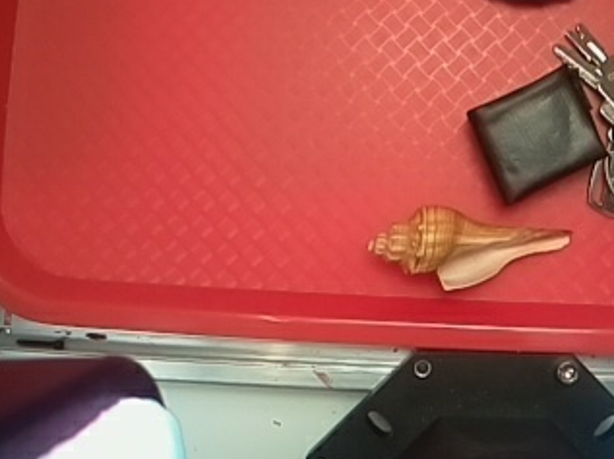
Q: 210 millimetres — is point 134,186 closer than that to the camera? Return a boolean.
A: false
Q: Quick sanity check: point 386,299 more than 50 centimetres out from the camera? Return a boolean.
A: false
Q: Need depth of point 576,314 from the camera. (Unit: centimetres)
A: Along the camera's viewing axis, point 576,314 is 26.1 centimetres out.
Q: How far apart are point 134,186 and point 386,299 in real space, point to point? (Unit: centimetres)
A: In the real scene, point 134,186 and point 386,299 are separated by 12.3 centimetres, point to point.
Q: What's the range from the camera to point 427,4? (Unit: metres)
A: From where the picture was taken, point 427,4 is about 0.274 metres away.
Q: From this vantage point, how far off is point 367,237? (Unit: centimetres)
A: Point 367,237 sits 28.1 centimetres from the camera.
